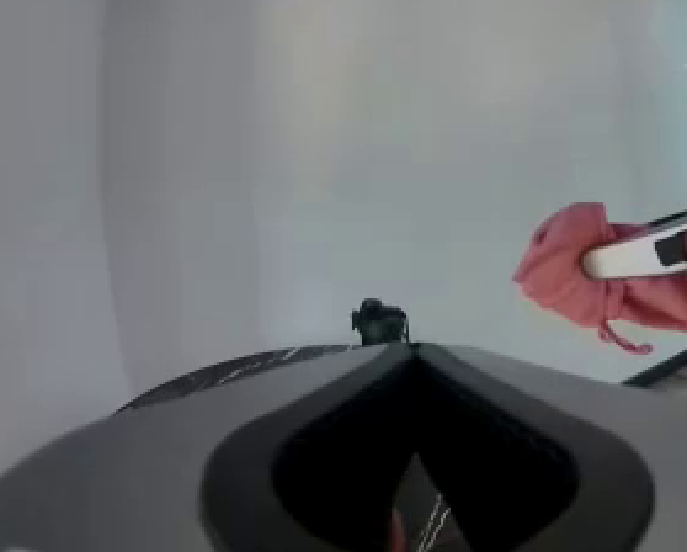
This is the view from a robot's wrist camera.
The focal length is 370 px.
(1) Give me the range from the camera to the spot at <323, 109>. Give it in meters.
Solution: 1.076 m
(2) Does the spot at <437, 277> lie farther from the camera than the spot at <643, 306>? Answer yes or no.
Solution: Yes
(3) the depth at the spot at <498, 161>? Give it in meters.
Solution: 1.129 m
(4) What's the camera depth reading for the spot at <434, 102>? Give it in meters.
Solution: 1.075 m
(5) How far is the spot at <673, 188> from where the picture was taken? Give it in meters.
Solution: 1.187 m
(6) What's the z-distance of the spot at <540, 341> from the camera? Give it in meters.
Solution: 1.302 m
